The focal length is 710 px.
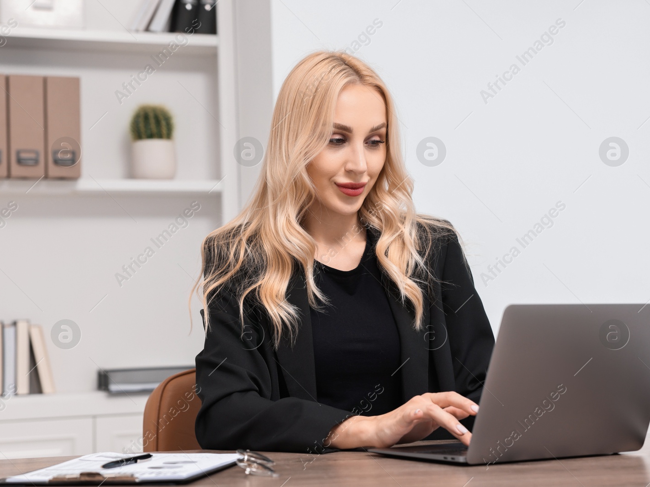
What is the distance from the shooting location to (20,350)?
2500mm

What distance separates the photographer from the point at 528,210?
2363 millimetres

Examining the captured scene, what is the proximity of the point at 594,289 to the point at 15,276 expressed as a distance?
2094 mm

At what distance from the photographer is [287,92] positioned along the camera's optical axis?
1.59 meters

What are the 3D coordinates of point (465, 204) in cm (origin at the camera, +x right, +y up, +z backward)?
(46, 13, -231)

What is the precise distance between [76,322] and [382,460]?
6.61 ft

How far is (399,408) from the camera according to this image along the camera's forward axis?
1.06 meters

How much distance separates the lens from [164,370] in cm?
264

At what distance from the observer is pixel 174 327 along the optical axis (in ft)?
9.21

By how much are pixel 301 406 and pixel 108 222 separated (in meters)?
1.86

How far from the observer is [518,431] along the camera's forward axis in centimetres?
90

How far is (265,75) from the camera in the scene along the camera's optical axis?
2.24 meters

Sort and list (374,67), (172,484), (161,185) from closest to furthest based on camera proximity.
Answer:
(172,484) → (374,67) → (161,185)

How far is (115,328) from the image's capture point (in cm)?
274

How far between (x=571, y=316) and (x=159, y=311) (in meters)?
2.16

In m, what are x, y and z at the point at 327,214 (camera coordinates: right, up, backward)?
(0.01, 0.07, -1.67)

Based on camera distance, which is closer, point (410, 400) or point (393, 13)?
point (410, 400)

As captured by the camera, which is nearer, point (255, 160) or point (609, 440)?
point (609, 440)

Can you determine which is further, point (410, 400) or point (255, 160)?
point (255, 160)

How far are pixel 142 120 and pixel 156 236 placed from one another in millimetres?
457

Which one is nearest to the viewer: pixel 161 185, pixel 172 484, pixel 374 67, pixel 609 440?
pixel 172 484

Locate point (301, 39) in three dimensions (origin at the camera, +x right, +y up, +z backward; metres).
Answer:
(-0.07, 0.62, -2.17)

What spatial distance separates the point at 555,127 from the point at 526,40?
31cm
